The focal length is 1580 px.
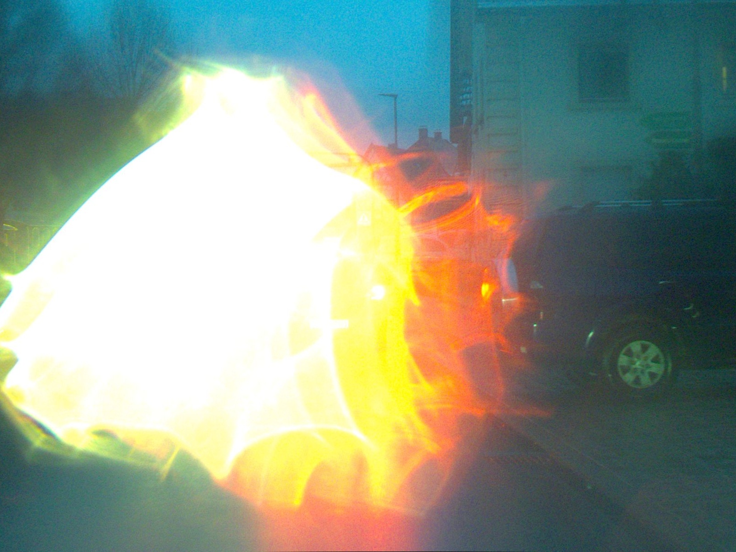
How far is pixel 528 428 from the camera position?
13.4 metres

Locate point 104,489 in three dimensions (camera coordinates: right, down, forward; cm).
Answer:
(-161, 130, 968)

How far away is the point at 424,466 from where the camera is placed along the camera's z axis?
35.5 ft

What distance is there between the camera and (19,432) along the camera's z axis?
30.0 m

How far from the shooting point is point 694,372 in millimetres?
14687

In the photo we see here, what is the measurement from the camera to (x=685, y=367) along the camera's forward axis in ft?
48.1

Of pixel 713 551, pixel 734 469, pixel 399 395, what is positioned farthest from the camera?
pixel 399 395

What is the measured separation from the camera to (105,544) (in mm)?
7922

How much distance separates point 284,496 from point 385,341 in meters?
11.6

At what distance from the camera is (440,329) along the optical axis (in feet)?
69.7

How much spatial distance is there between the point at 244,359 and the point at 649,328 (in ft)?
25.4

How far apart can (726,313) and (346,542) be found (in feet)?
24.4

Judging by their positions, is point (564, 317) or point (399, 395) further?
point (399, 395)

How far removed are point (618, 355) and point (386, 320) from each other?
7.08 metres

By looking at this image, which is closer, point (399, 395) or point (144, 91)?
point (399, 395)

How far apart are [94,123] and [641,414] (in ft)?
59.9

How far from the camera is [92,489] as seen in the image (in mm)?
9817

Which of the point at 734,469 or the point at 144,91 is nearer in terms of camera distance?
the point at 734,469

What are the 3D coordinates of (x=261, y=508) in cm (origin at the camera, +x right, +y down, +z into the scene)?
(-63, 136, 930)

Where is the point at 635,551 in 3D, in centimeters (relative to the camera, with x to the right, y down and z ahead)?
(138, 141, 809)

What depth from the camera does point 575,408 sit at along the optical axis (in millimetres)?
14537

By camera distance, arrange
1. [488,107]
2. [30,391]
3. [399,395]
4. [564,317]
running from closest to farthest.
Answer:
[564,317] < [399,395] < [30,391] < [488,107]

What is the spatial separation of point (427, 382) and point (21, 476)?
11.4 m
